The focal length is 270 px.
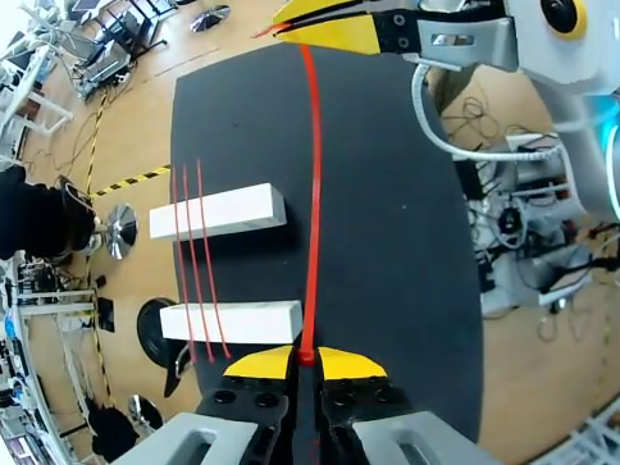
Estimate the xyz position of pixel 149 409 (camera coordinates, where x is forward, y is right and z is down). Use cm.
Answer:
(137.3, -114.5, 126.2)

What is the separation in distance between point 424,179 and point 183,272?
23.22 inches

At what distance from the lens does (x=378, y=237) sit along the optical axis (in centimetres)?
55.2

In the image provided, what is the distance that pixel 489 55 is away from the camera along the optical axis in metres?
0.097

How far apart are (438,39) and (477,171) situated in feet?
4.288

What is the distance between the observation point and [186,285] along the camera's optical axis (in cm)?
59.6

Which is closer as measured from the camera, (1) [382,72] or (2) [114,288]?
(1) [382,72]

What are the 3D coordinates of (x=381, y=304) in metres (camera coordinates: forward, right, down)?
(0.537, 0.147, 0.149)

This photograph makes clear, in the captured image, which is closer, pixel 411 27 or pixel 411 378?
pixel 411 27

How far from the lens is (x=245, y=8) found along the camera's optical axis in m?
1.645

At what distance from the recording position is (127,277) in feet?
4.921

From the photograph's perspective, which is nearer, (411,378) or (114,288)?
(411,378)

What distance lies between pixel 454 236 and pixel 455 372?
1.019 feet

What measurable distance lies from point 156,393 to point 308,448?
1462 mm

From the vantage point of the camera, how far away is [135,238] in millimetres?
1515

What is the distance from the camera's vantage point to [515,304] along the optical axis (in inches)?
42.41

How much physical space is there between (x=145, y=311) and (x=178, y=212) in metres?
0.773

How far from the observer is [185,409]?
4.410ft

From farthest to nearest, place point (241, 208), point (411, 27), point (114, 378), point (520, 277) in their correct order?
point (114, 378) > point (520, 277) > point (241, 208) > point (411, 27)

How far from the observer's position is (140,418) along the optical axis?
1343mm

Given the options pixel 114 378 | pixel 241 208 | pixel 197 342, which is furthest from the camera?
pixel 114 378

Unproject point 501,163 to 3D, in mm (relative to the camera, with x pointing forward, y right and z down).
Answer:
(1012, 898, -324)

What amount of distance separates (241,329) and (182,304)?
20.1 centimetres
